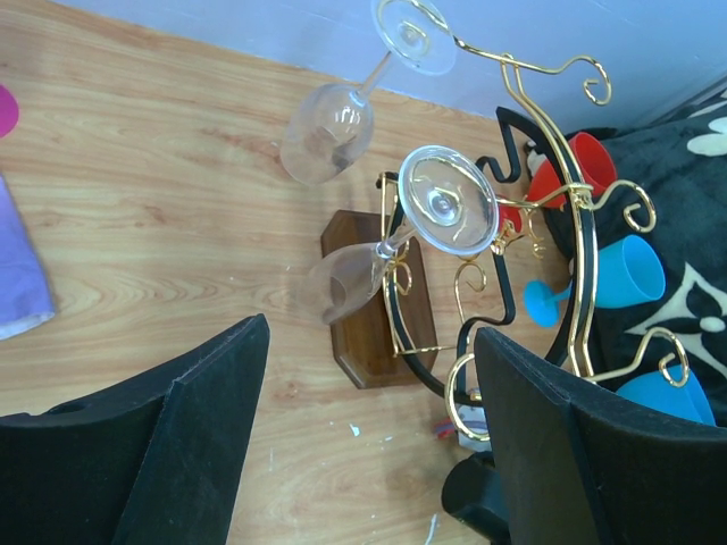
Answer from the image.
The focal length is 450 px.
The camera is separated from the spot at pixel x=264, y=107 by 22 inches.
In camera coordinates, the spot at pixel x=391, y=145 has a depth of 25 inches.
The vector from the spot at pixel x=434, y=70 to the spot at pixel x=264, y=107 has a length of 13 inches.
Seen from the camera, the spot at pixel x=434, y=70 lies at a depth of 11 inches.
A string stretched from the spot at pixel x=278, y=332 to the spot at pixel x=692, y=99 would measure 33 inches.
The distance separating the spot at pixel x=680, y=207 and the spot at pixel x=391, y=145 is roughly 16 inches.
